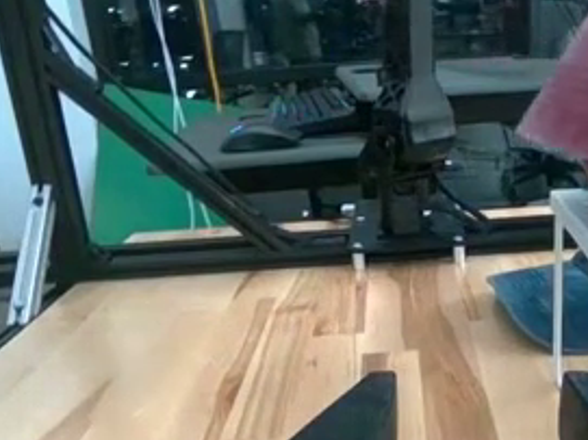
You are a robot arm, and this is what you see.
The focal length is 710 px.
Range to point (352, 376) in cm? About 51.5 cm.
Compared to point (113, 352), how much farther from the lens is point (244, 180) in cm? Point (244, 180) is farther by 48.3 cm.
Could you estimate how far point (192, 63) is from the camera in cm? Somewhere near 379.9 cm.
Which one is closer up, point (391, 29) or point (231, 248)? point (391, 29)
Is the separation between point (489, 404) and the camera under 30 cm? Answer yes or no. No.
